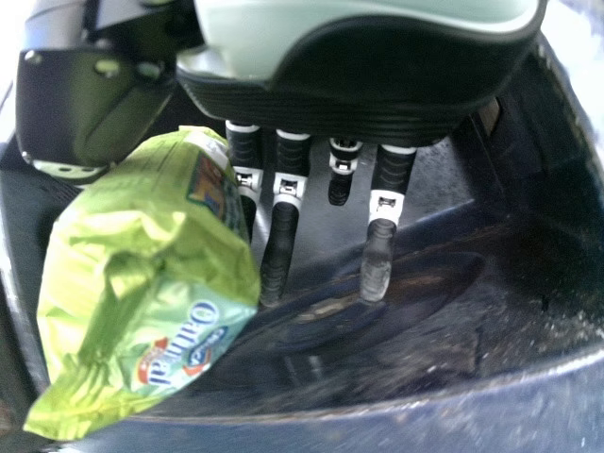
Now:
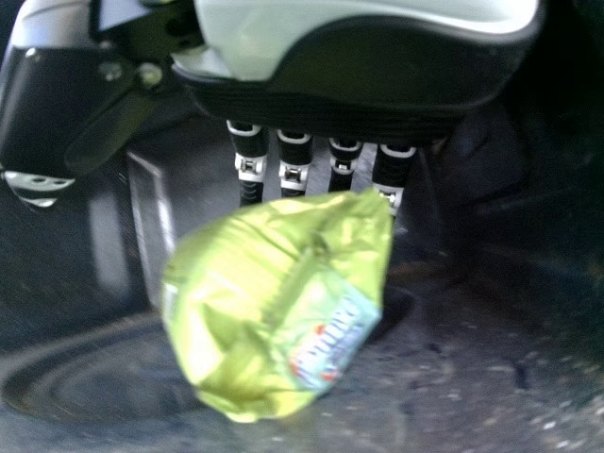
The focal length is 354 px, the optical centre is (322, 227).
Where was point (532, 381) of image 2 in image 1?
[551, 306]
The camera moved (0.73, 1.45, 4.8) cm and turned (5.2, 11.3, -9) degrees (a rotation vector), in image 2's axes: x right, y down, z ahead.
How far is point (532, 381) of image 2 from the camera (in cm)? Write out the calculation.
Match in image 1: (551, 306)
Lens distortion: too large to triangulate
Depth by eye: about 5.3 cm
